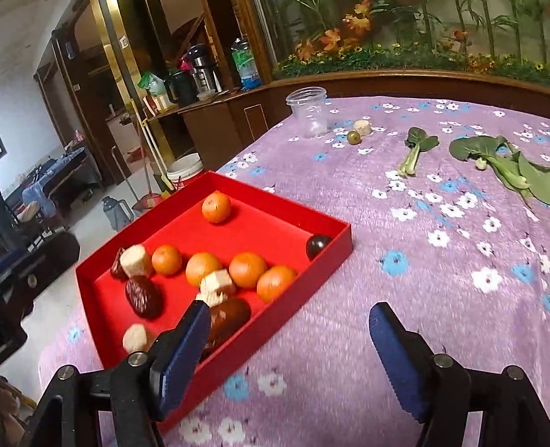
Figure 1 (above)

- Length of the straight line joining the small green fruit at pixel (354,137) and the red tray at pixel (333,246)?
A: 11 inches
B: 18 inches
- A
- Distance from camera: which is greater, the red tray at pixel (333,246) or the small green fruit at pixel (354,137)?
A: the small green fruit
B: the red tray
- A
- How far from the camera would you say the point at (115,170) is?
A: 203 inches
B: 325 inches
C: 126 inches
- C
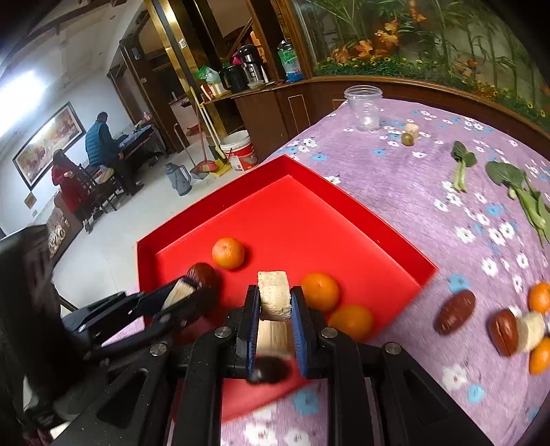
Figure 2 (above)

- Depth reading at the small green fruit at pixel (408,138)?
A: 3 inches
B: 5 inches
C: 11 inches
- C
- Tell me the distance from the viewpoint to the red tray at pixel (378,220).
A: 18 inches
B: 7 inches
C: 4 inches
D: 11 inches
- B
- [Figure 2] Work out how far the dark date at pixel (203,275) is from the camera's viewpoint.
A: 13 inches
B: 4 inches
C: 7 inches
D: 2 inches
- C
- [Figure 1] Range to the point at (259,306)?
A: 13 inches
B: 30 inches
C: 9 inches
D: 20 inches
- C
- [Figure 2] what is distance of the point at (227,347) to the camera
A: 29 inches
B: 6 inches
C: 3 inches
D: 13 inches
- C
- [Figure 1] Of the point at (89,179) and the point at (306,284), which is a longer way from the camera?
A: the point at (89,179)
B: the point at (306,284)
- A
